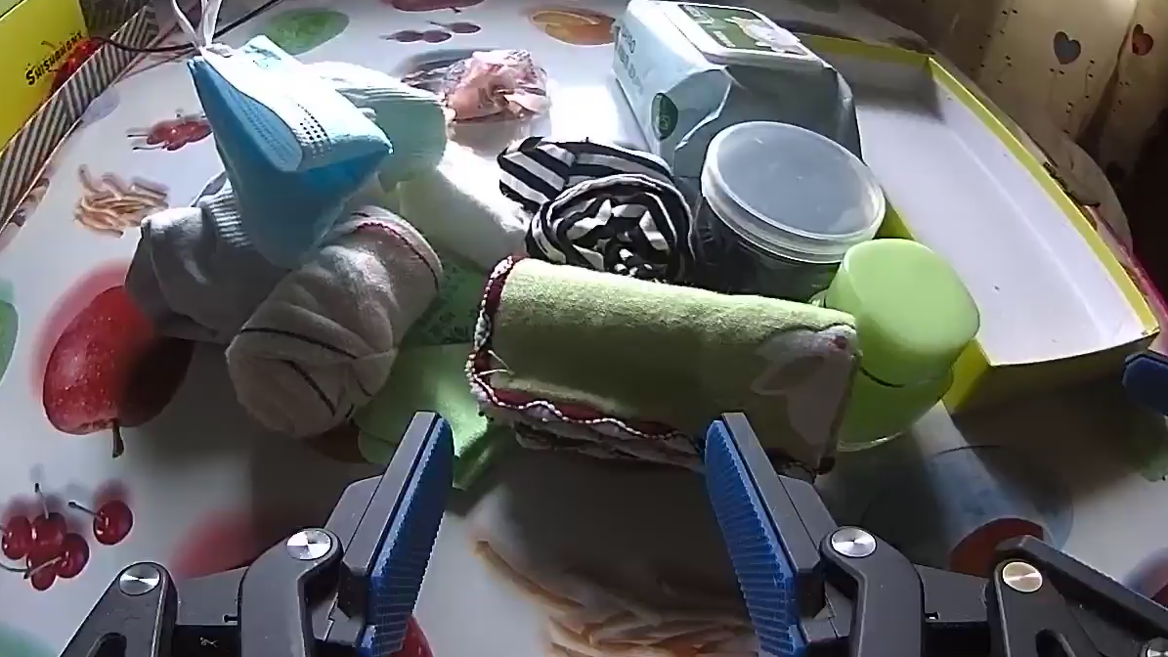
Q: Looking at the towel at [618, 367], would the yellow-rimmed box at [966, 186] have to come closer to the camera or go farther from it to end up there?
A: closer
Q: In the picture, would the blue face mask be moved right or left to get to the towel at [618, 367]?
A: right
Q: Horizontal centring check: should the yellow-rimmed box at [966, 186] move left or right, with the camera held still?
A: left
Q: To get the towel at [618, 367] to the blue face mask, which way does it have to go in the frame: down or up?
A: up
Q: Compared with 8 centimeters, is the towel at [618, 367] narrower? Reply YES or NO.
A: YES
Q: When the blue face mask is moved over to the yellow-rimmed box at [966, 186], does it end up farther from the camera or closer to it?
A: farther
